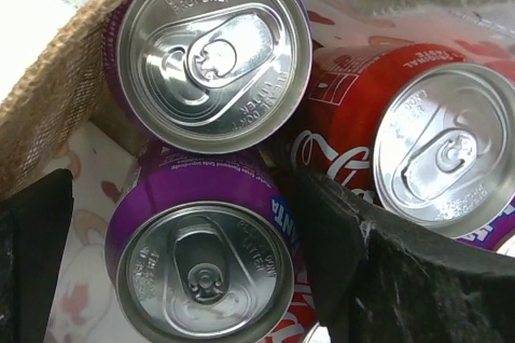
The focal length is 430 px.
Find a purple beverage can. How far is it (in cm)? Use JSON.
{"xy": [510, 234], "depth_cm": 13.9}
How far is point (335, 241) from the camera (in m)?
0.106
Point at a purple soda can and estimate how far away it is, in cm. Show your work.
Pixel: (202, 243)
Edges: (106, 242), (291, 259)
Size in pixels = √((291 - 106)² + (259 - 242)²) = 186 px
Real size ≈ 5.3 cm
Depth = focal length × real size / size in pixels = 430 × 5.3 / 186 = 12.3 cm
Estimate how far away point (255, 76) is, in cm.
11.3
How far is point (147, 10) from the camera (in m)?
0.110
